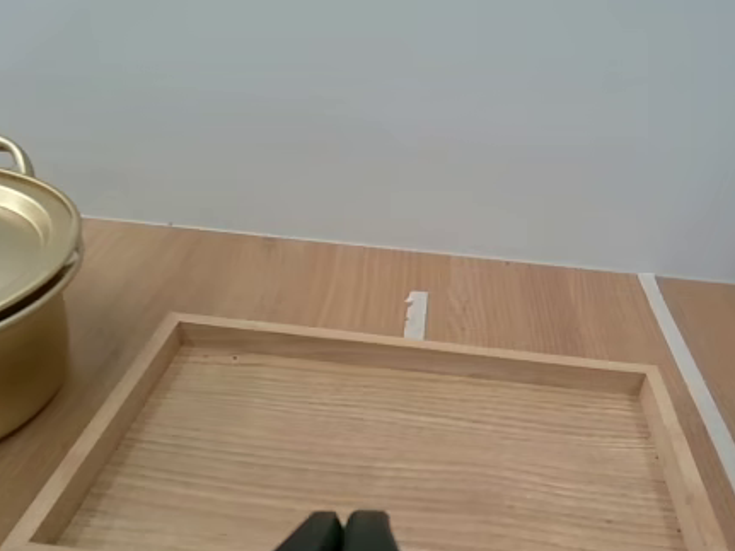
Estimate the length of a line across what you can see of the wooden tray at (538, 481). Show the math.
Real size ≈ 26.1 cm
Opposite edges: (66, 455), (717, 527)
Size in pixels = √((717 - 66)² + (527 - 455)²) = 655 px
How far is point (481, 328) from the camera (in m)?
0.410
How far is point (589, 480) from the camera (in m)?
0.299
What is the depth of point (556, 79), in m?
0.413
